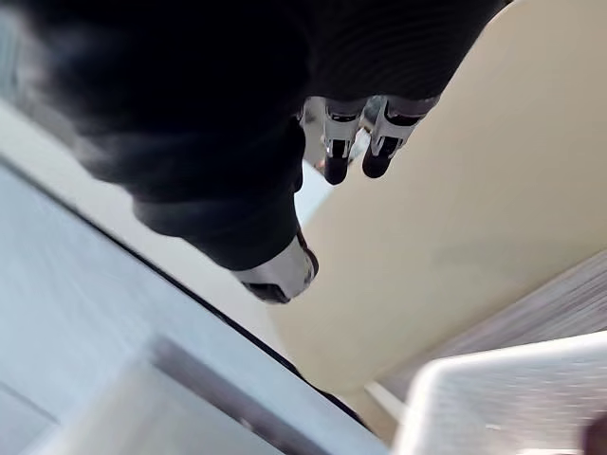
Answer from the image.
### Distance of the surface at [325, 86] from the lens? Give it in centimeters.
about 7.2 cm

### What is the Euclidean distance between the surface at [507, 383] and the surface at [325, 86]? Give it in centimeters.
about 27.1 cm

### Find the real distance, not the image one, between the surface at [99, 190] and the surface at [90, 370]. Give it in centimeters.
about 38.4 cm

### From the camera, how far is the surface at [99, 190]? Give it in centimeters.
about 39.5 cm

